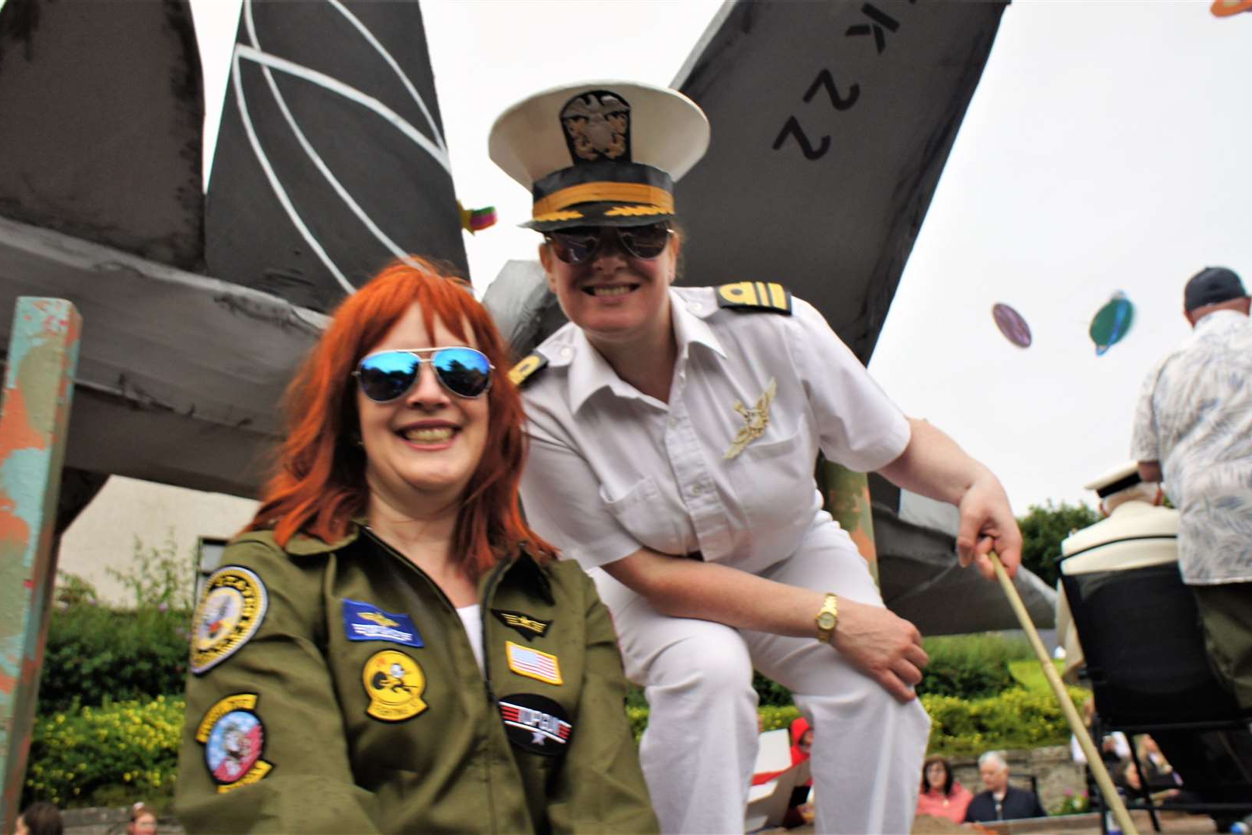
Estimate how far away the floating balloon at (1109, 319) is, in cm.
453.3
